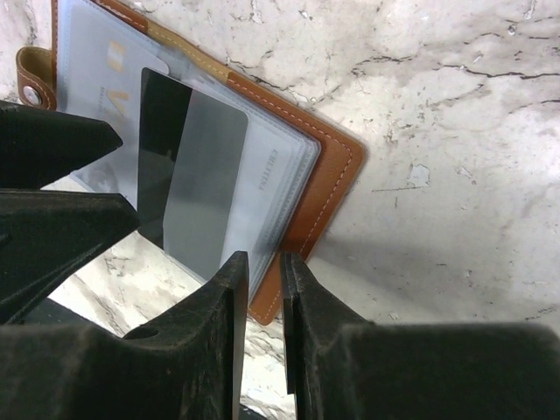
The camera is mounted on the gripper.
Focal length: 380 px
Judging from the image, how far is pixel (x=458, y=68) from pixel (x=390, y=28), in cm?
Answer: 2.3 cm
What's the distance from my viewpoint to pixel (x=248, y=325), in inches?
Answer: 7.8 in
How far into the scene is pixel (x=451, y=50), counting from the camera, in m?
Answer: 0.105 m
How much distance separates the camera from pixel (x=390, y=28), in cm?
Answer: 11.1 cm
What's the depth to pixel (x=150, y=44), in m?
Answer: 0.150 m
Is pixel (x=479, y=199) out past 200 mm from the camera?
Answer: nope
